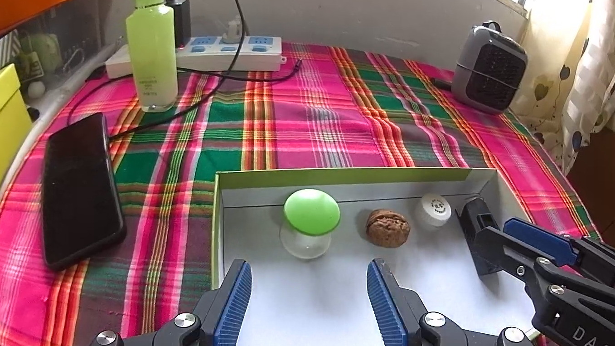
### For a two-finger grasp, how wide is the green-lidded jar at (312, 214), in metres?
Something like 0.029 m.

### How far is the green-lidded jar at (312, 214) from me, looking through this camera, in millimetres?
Maybe 159 mm.

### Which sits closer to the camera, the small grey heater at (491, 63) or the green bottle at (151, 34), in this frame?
It's the green bottle.

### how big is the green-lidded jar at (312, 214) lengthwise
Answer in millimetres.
I'd put the green-lidded jar at (312, 214) at 44 mm.

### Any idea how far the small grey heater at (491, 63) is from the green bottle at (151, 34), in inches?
I'd say 16.9 in.

